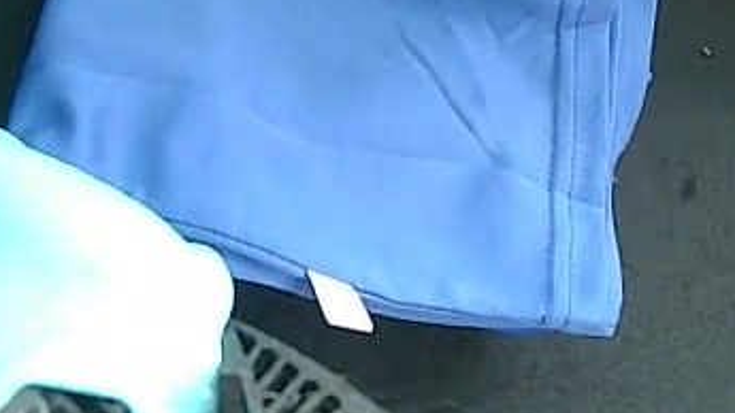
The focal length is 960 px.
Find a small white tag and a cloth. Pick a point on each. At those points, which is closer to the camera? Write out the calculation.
Small white tag: at (339, 299), depth: about 26.3 cm
Cloth: at (363, 69), depth: about 30.1 cm
Depths: 26.3 < 30.1
Closer: small white tag
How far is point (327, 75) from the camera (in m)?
0.30
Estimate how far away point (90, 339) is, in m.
0.12
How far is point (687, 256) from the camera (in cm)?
33.7
